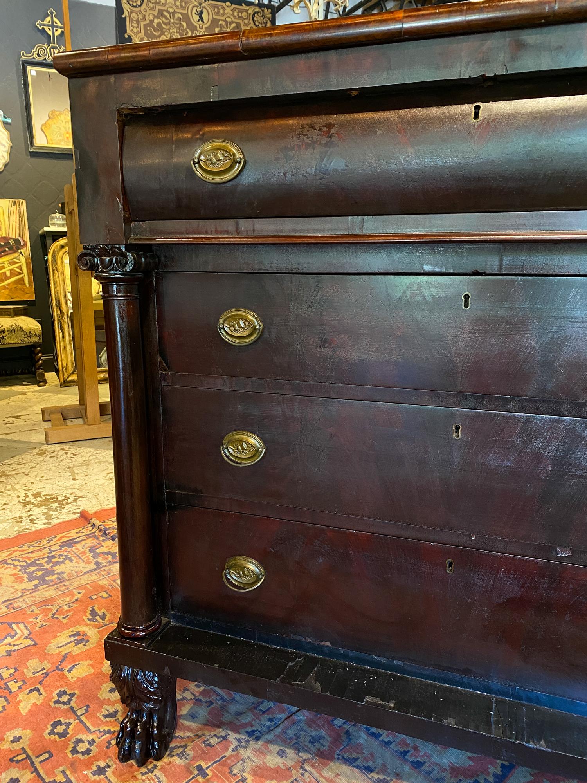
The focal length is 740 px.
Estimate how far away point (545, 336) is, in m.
1.161
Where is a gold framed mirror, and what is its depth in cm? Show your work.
Position in the image: (65, 316)
Endpoints: (58, 239), (76, 382)
Size in pixels = √((76 - 58)² + (382 - 239)²) = 144 px
Actual size ≈ 79.7 cm
Distance from the camera = focal length × actual size / size in pixels = 740 × 79.7 / 144 = 409.6 cm
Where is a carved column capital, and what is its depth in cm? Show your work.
Position in the image: (116, 260)
Endpoints: (77, 258), (157, 262)
Size in pixels = √((157 - 77)² + (262 - 258)²) = 80 px
Actual size ≈ 13.5 cm
Distance from the camera = focal length × actual size / size in pixels = 740 × 13.5 / 80 = 124.9 cm
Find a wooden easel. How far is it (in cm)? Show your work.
Position in the image: (83, 350)
Endpoints: (73, 174), (80, 437)
Size in pixels = √((80 - 73)² + (437 - 174)²) = 263 px
Actual size ≈ 104.1 cm
Distance from the camera = focal length × actual size / size in pixels = 740 × 104.1 / 263 = 292.9 cm
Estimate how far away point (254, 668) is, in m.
1.301
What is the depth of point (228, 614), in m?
1.357
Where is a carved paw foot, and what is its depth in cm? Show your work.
Position in the image: (144, 713)
Endpoints: (142, 671), (146, 762)
Size in pixels = √((146 - 142)² + (762 - 671)²) = 91 px
Actual size ≈ 16.8 cm
Distance from the camera = focal length × actual size / size in pixels = 740 × 16.8 / 91 = 136.6 cm
